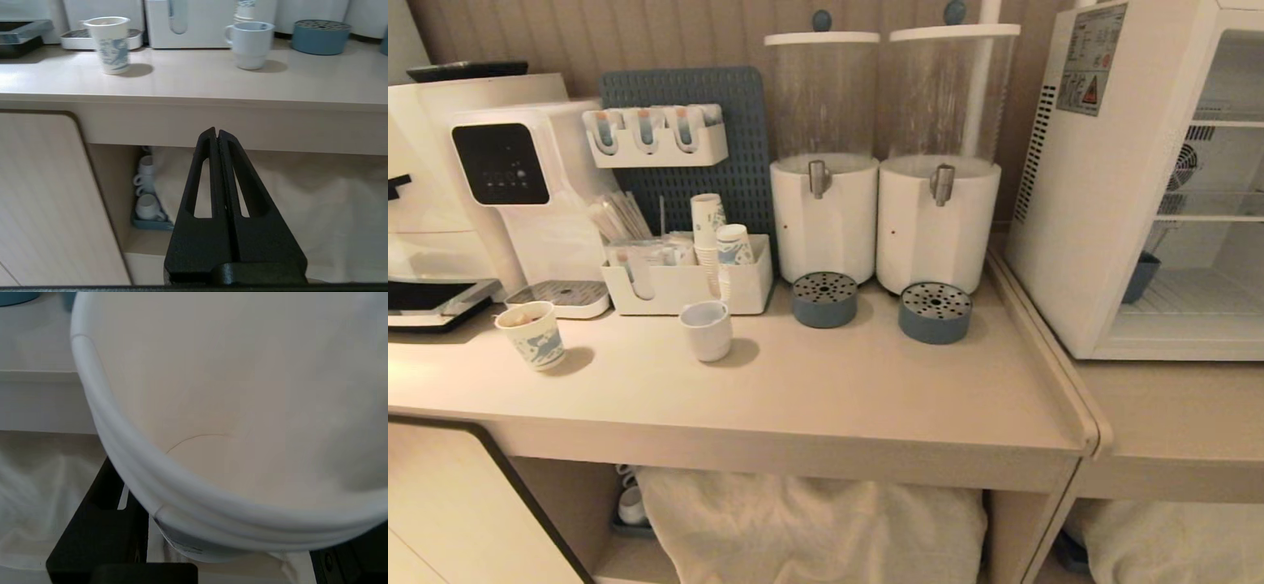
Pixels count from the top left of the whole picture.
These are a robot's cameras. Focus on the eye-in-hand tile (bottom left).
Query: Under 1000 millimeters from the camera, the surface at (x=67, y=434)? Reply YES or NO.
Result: YES.
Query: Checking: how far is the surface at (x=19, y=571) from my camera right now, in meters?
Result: 0.740
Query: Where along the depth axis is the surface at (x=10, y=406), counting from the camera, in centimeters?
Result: 41.7
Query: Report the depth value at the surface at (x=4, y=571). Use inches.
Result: 29.6
